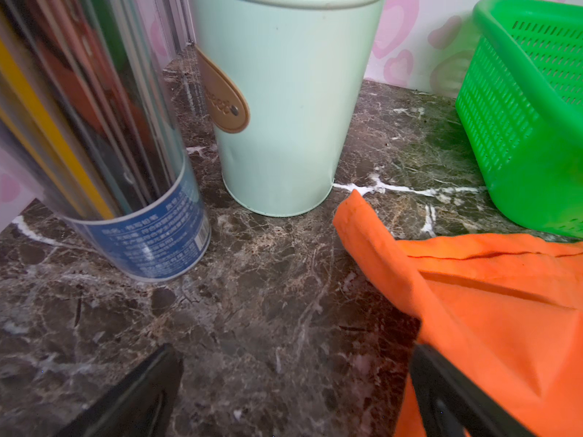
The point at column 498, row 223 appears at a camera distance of 21.9 cm.
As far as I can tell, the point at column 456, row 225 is 21.4 cm from the camera.
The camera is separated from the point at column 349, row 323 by 16.5 cm.
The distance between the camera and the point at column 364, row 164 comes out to 25.0 cm.
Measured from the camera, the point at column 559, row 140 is 15.5 cm away.
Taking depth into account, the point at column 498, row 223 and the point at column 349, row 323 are 17.2 cm apart.
